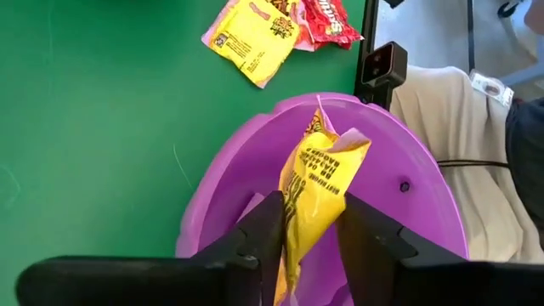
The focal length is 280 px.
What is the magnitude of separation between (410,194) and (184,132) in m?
0.184

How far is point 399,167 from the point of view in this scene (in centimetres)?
18.1

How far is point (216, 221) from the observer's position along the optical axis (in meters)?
0.229

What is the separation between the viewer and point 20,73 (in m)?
0.195

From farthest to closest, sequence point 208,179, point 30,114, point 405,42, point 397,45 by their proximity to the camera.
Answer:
point 405,42 > point 397,45 > point 30,114 > point 208,179

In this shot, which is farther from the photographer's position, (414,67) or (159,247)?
(414,67)

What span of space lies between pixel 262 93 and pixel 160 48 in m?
0.102

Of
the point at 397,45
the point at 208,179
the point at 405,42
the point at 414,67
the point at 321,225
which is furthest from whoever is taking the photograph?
the point at 405,42

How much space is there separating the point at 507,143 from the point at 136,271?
2.453 ft

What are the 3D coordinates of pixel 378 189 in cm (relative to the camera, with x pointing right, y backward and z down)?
(7.6, -20.1, 2.4)

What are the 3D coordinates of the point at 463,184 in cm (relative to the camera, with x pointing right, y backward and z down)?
(39.6, -57.1, 5.9)

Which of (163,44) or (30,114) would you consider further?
(163,44)

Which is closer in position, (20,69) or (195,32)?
(20,69)

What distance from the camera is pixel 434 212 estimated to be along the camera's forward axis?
7.11 inches

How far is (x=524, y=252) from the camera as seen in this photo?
0.534m

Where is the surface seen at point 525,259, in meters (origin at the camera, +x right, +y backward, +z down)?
(0.490, -0.532, 0.203)

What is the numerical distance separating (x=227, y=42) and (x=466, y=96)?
592mm

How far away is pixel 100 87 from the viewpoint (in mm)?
216

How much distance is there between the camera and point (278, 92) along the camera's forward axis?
11.34 inches

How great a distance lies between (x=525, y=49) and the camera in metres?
2.341

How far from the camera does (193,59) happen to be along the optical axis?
25.4 cm

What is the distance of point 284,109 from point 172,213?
0.480ft

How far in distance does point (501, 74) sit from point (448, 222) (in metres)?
2.632
